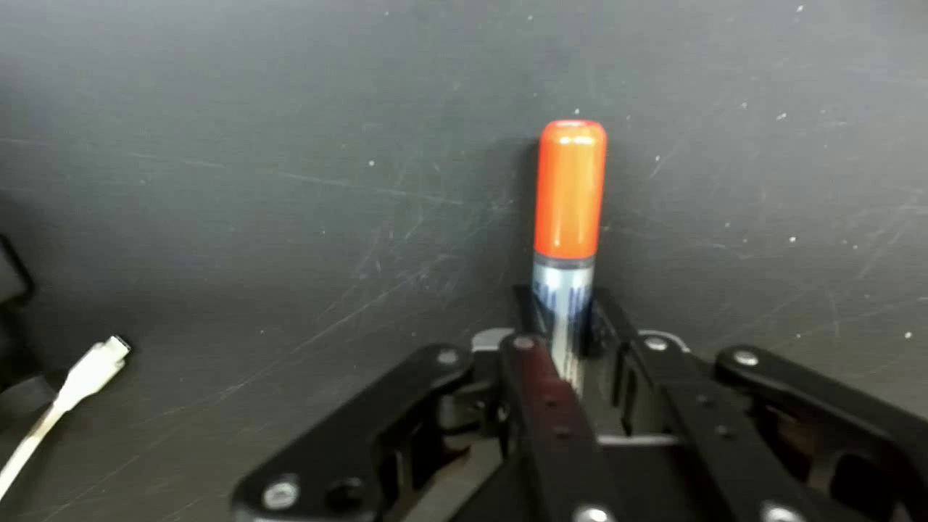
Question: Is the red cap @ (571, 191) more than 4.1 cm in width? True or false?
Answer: false

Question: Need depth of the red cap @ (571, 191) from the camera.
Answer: 14.6 cm

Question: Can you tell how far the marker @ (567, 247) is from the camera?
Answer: 15.1 cm

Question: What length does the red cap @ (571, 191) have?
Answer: 3.8 cm

